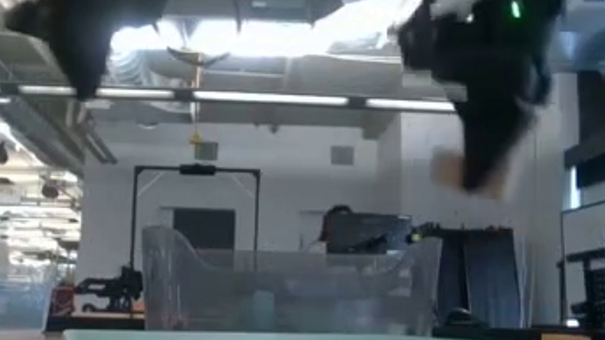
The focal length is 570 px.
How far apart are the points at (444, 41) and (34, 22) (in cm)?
34.1
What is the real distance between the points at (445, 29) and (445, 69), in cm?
7.1
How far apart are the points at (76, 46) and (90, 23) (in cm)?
2.3
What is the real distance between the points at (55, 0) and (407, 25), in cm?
29.6
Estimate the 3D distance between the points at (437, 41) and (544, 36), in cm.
7.4
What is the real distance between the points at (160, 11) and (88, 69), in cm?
10.2
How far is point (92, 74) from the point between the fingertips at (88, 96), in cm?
2.0
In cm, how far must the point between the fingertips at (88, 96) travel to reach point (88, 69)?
2.4
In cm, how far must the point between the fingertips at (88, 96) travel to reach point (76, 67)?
2.7
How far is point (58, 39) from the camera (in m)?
0.491
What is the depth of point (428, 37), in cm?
43.0
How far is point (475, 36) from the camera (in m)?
0.425
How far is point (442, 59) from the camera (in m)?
0.380
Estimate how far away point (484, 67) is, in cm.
36.7
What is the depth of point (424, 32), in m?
0.431
